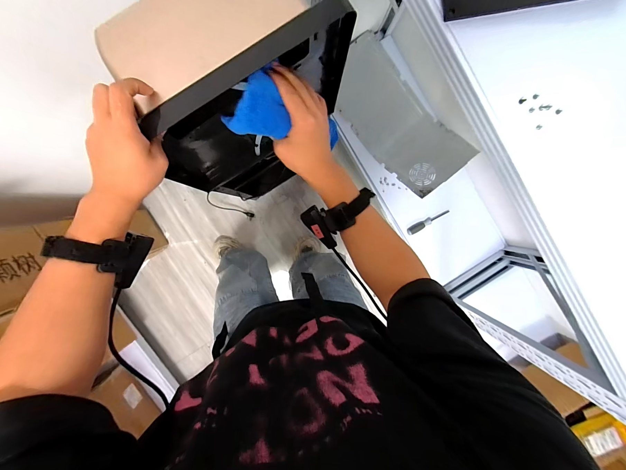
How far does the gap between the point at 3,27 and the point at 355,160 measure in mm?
1077

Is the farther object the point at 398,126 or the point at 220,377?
the point at 398,126

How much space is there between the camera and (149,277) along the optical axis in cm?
133.1

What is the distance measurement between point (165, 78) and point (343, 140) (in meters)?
0.960

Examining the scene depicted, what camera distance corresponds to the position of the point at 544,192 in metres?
1.009

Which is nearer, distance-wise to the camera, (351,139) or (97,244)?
(97,244)

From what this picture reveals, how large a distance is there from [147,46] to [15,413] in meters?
0.382

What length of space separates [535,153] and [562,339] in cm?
90.0

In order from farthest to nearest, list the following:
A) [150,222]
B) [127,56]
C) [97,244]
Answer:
[150,222]
[127,56]
[97,244]

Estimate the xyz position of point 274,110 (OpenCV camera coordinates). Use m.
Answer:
(-0.048, -0.153, 0.338)

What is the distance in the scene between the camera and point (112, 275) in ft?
0.988

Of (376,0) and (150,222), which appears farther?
(150,222)

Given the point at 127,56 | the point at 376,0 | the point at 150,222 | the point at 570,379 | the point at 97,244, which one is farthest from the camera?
the point at 150,222

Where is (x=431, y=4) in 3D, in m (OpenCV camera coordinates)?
(0.185, -0.359, 0.426)

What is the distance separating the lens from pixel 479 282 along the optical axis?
129.1cm

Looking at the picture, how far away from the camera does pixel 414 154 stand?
1.243m

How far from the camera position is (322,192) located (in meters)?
0.382

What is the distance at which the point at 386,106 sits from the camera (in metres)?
1.204

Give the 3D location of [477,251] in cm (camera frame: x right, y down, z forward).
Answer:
(74.7, 7.3, 124.4)

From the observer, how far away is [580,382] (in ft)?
2.185

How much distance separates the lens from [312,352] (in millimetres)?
351

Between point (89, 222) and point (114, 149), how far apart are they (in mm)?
81

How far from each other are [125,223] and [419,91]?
1.267 metres
